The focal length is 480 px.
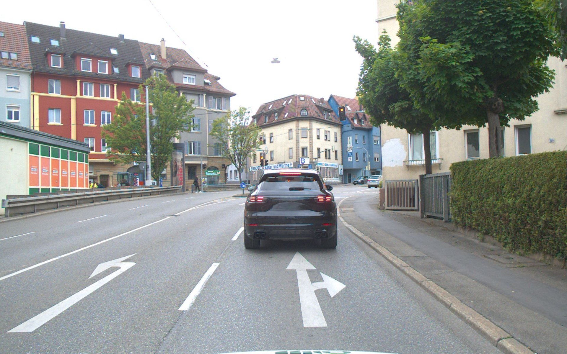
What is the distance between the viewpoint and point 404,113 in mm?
12903

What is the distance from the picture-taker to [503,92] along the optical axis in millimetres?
9804

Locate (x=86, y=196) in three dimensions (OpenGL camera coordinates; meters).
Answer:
(-11.15, -1.21, -26.39)

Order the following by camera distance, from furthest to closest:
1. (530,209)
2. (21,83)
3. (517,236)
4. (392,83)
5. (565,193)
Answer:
(21,83) > (392,83) > (517,236) > (530,209) > (565,193)

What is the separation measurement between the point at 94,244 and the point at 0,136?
45.6 ft

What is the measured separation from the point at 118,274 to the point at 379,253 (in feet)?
15.7

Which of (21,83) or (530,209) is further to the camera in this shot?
(21,83)

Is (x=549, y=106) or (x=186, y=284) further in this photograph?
(x=549, y=106)

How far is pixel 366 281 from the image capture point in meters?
7.02

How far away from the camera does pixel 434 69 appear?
27.9ft

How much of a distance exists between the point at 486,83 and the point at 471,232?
3158mm

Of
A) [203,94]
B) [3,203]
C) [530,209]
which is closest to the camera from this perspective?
[530,209]

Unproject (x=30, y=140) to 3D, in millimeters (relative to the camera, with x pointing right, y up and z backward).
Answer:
(-13133, 1624, -24331)

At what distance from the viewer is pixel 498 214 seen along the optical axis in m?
8.81

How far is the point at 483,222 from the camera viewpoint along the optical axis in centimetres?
952

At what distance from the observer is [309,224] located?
9157 millimetres

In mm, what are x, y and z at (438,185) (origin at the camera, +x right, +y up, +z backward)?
(4065, -299, -12884)

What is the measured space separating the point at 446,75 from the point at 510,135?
964cm

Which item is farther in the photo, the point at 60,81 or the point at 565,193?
the point at 60,81

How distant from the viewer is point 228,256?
916 cm

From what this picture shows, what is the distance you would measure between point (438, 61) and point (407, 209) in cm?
1104

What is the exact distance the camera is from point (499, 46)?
28.3ft

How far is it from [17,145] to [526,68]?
22693 millimetres
